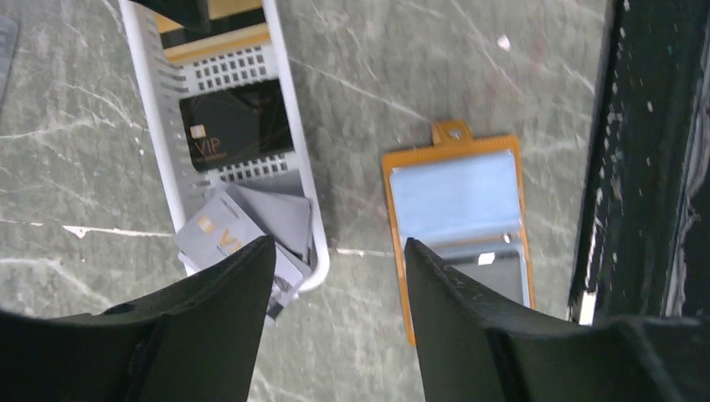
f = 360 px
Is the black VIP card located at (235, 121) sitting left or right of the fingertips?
I'd say left.

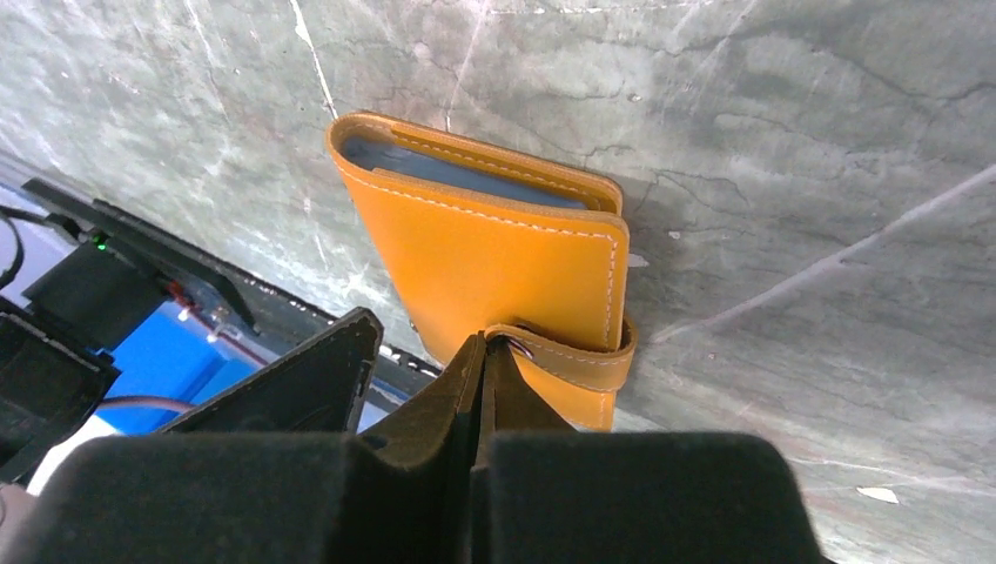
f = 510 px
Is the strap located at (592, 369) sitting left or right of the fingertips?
I'd say right.

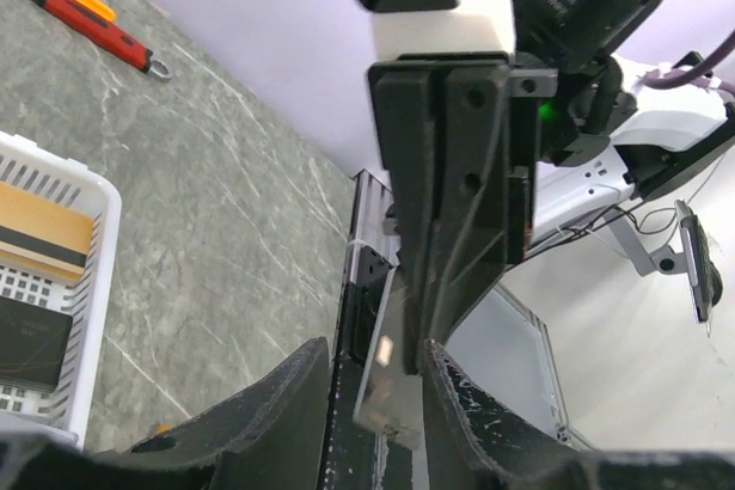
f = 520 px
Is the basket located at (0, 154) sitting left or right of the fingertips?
I'd say left.

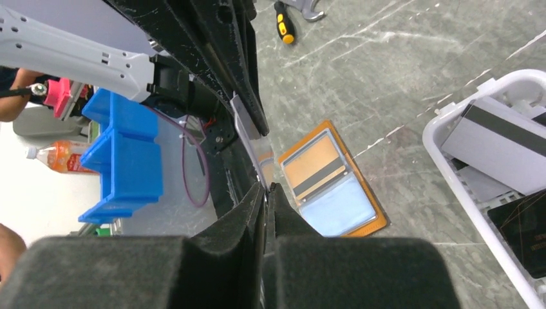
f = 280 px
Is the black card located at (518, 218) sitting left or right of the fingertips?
I'd say right.

